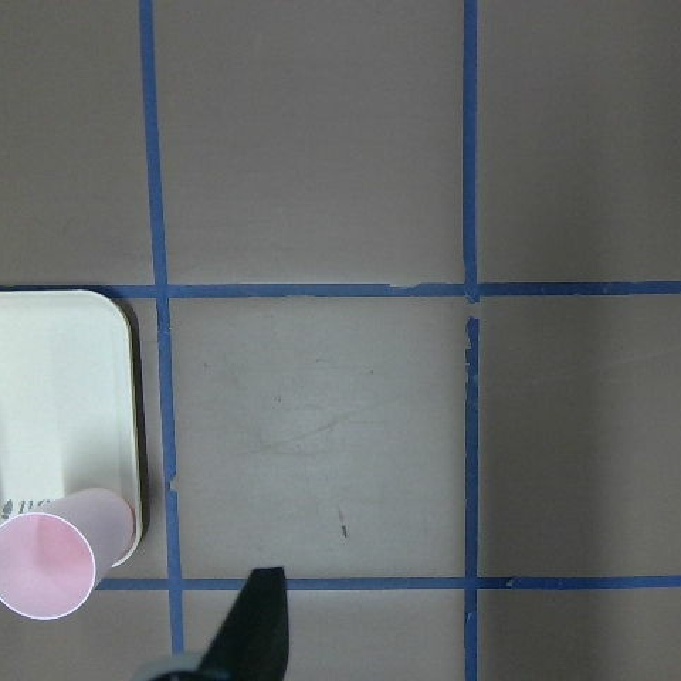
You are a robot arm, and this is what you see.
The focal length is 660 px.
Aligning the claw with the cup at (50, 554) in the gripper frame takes 29.5 centimetres left and 13.2 centimetres down.
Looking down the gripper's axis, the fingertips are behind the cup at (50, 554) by 30.4 centimetres.
